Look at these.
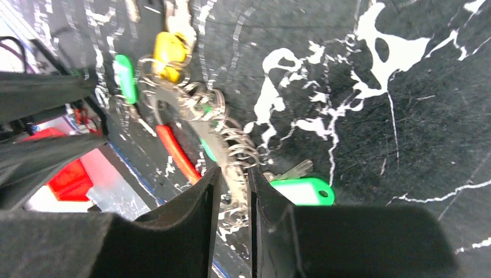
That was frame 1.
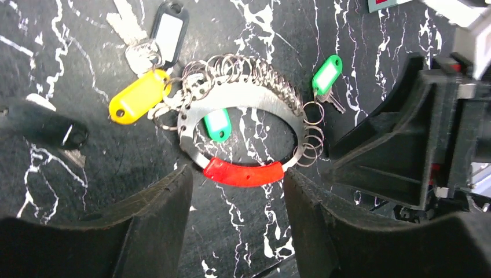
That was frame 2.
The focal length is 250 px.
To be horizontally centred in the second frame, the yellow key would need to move right.
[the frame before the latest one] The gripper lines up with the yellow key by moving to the left.
